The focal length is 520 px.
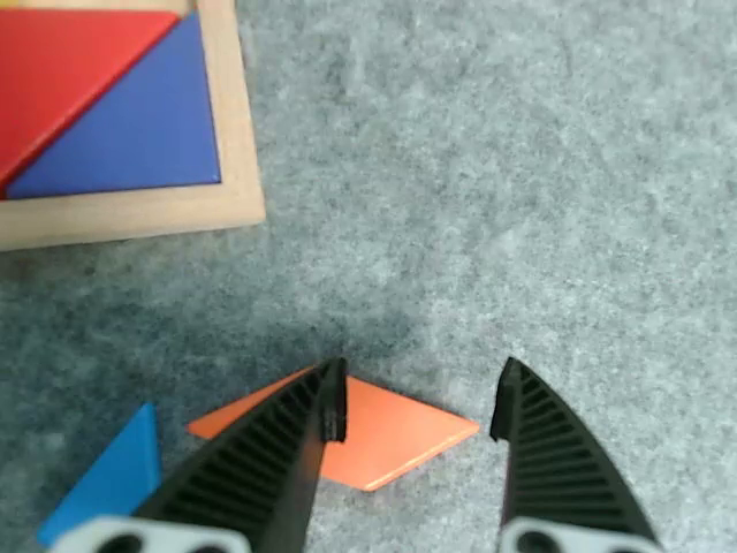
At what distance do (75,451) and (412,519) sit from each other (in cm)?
8.7

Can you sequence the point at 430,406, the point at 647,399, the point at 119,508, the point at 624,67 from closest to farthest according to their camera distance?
the point at 119,508, the point at 430,406, the point at 647,399, the point at 624,67

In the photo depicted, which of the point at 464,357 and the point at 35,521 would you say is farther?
the point at 464,357

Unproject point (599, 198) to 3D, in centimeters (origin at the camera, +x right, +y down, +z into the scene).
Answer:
(7.3, -2.6, 17.5)

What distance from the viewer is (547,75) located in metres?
0.179

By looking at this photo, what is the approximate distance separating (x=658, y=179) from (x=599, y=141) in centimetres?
2.5

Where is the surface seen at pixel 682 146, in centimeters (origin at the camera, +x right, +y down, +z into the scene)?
(10.8, -4.7, 18.8)

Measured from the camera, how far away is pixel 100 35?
13.2 centimetres

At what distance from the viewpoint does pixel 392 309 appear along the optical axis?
0.150 metres

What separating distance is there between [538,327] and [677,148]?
0.089 metres

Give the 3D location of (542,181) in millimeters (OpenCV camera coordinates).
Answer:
(53, -31, 171)

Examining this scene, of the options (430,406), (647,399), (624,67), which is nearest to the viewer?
(430,406)

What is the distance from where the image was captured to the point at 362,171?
15.6 cm

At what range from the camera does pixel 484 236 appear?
0.162 metres

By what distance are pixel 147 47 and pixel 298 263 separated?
6.8cm

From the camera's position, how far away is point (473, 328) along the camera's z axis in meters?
0.155

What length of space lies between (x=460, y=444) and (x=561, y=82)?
125 mm

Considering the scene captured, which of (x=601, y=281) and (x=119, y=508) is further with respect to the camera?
(x=601, y=281)

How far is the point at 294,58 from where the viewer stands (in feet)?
0.514

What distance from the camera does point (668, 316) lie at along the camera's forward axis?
0.568ft

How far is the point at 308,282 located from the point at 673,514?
0.133 metres

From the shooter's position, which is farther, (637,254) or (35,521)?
(637,254)

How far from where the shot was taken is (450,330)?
154 mm
